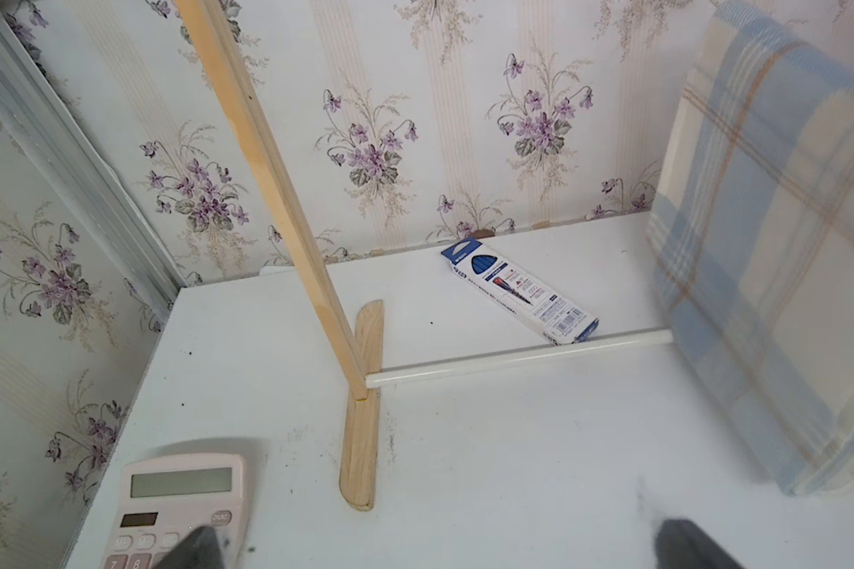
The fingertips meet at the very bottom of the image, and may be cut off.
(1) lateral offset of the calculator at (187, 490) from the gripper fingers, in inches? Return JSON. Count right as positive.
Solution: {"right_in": -9}
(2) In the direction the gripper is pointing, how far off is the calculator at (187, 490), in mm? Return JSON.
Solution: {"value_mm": 237}
